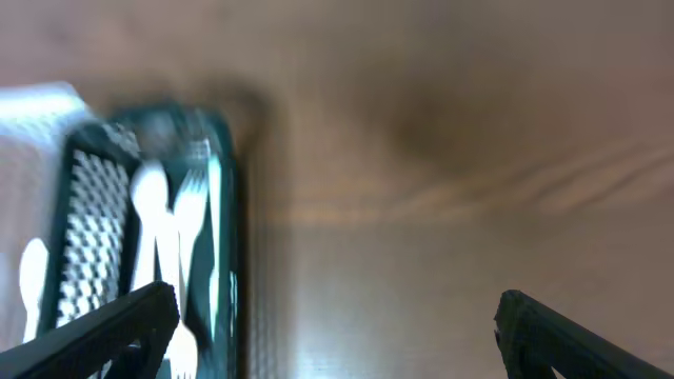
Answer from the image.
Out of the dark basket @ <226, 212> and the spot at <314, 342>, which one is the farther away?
The spot at <314, 342>.
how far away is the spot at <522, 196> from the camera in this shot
0.307 m.
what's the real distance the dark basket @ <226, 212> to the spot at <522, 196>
0.255 m.
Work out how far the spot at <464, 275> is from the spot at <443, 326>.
0.048 m.
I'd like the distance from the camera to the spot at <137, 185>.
0.326 m.
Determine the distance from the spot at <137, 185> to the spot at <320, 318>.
0.214 m.
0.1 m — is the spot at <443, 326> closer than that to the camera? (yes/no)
No.
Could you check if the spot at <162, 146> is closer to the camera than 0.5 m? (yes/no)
Yes.
